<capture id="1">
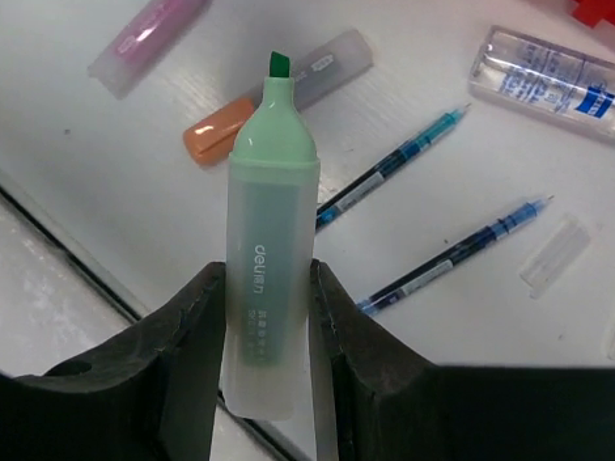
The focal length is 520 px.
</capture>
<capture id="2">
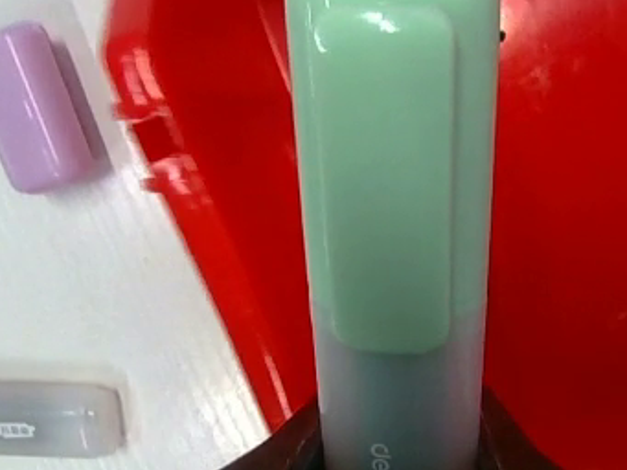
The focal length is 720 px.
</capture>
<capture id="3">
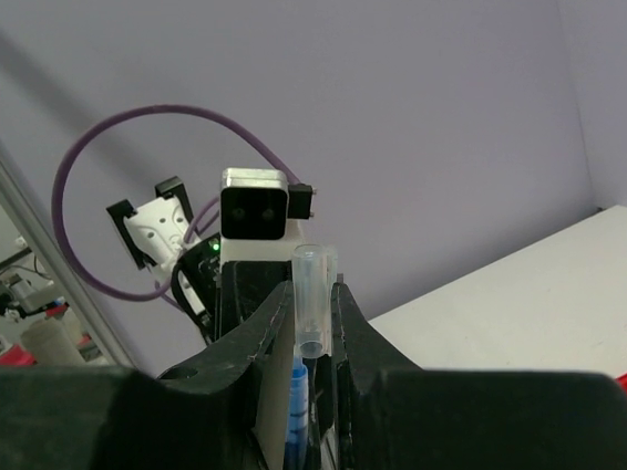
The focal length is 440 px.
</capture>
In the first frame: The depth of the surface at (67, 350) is 29 cm.
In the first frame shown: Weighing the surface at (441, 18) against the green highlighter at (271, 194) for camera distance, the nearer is the green highlighter at (271, 194).
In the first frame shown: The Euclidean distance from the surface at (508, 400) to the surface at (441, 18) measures 30 cm.
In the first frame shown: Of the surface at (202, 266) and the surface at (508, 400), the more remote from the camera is the surface at (202, 266).
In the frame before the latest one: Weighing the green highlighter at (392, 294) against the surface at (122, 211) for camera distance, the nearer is the green highlighter at (392, 294).
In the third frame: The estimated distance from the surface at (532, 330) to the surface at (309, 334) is 60 cm.
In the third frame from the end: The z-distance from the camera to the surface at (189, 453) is 9 cm.
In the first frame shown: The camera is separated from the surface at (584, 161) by 28 cm.
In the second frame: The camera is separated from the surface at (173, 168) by 14 cm.
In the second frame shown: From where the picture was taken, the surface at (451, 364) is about 9 cm away.
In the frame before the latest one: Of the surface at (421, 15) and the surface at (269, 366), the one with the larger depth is the surface at (269, 366).
